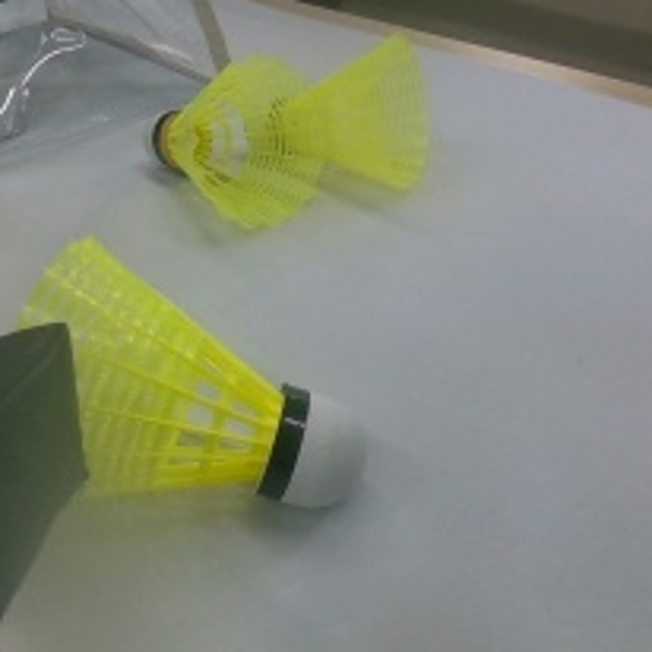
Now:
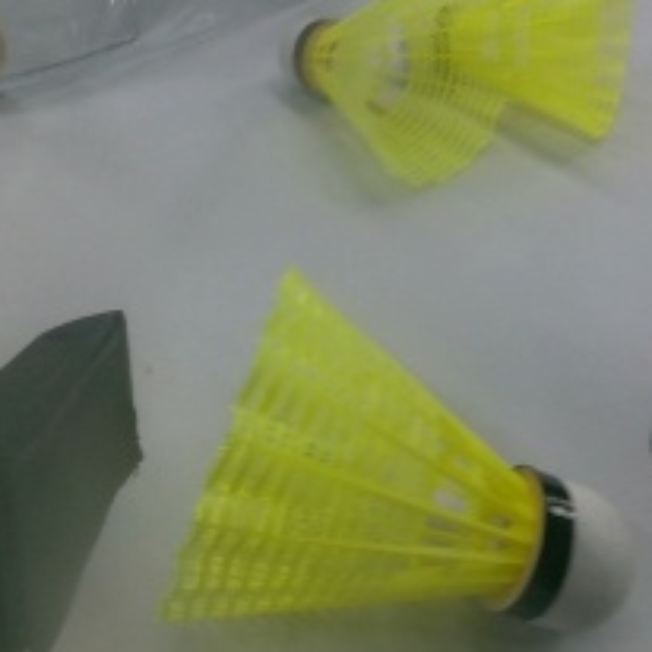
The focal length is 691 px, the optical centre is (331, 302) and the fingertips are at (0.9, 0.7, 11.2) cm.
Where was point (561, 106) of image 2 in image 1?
[369, 166]
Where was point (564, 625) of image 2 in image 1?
[307, 503]
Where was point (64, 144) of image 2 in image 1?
out of view
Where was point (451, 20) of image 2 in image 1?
[277, 106]
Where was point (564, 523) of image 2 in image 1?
[299, 430]
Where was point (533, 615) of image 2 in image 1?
[279, 495]
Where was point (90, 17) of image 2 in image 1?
out of view
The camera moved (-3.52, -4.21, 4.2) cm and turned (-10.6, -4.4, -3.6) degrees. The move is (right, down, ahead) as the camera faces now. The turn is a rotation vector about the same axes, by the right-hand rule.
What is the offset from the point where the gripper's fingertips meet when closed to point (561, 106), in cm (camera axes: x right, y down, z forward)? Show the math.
Same point in image 1: (369, 166)
Lens distortion: small
Corrected for the turn = (369, 166) rotated by (10.6, 4.4, 3.6) degrees = (440, 30)
Shift in x = 440 - 561 = -121 px
Pixels from centre = 440 - 331 = 109 px
Depth = (focal length * move right - pixels from centre * move ahead) / shift = (691 * (-3.52) - 109 * 4.2) / (-121) = (-2432.32 - 457.8) / (-121) = -2890.12 / (-121) = 23.9 cm
Right of the camera = (x - centre x) * depth / focal length = (561 - 331) * 23.9 / 691 = 8.0 cm
Down from the camera = (y - centre y) * depth / focal length = (106 - 302) * 23.9 / 691 = -6.8 cm
Offset = (right, down, depth) - fingertips = (8.0, -6.8, 23.9) - (0.9, 0.7, 11.2) = (7.1, -7.5, 12.7) cm
If I closed now, would that point be between the fingertips? no
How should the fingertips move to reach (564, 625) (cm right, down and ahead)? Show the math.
Same point in image 1: (307, 503)
Lens distortion: small
Corrected for the turn = (307, 503) rotated by (10.6, 4.4, 3.6) degrees = (352, 370)
Shift in y = 370 - 625 = -255 px
Pixels from centre = 370 - 302 = 68 px
Depth = (focal length * move down - pixels from centre * move ahead) / shift = (691 * (-4.21) - 68 * 4.2) / (-255) = (-2909.11 - 285.6) / (-255) = -3194.71 / (-255) = 12.5 cm
Right of the camera = (x - centre x) * depth / focal length = (564 - 331) * 12.5 / 691 = 4.2 cm
Down from the camera = (y - centre y) * depth / focal length = (625 - 302) * 12.5 / 691 = 5.8 cm
Offset = (right, down, depth) - fingertips = (4.2, 5.8, 12.5) - (0.9, 0.7, 11.2) = (3.3, 5.1, 1.3) cm
If I closed now, would that point be between the fingertips? no
